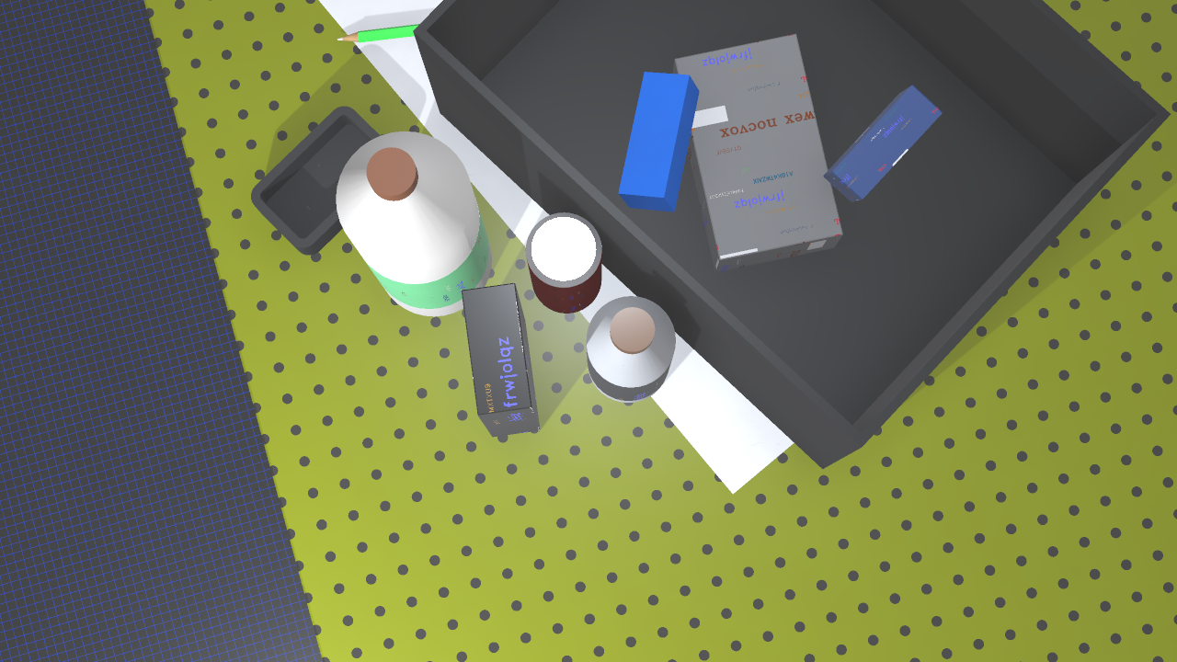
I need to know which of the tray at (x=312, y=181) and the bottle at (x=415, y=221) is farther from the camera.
Between the bottle at (x=415, y=221) and the tray at (x=312, y=181), the one that lies farther from the camera is the tray.
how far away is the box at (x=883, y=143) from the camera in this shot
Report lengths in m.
Along the camera's viewing axis, the box at (x=883, y=143) is 1.4 meters out.
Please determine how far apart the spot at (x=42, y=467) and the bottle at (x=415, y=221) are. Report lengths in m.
The actual distance between the spot at (x=42, y=467) and the bottle at (x=415, y=221) is close to 1.1 meters.
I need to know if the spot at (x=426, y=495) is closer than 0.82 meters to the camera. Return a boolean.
False
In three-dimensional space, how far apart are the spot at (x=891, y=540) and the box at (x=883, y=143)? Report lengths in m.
The spot at (x=891, y=540) and the box at (x=883, y=143) are 0.3 meters apart.
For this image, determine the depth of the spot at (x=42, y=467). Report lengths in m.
The estimated depth of the spot at (x=42, y=467) from the camera is 2.1 meters.
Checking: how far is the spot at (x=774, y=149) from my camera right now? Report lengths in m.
The depth of the spot at (x=774, y=149) is 1.4 meters.
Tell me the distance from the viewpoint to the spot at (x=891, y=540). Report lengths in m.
In this image, the depth of the spot at (x=891, y=540) is roughly 1.4 meters.
